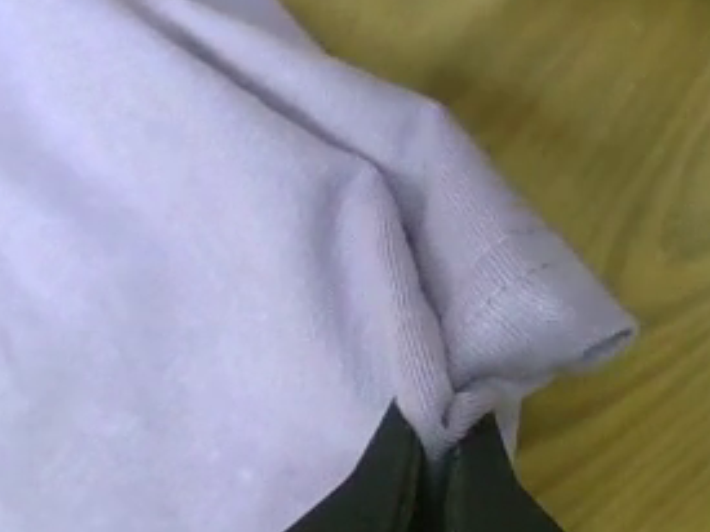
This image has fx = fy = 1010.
Where along the depth axis is the spot at 47,246, counting from the camera? Give it in centimeters.
Answer:
~20.8 cm.
Can you tell how far the spot at 440,254 is from the camera? Give it in centimeters.
Answer:
~15.7 cm.
Can you tell if the spot at 626,391 is closer to the camera than the spot at 497,269?
Answer:
No.
Does the spot at 497,192 lie beyond 30 cm of the camera?
Answer:
No.
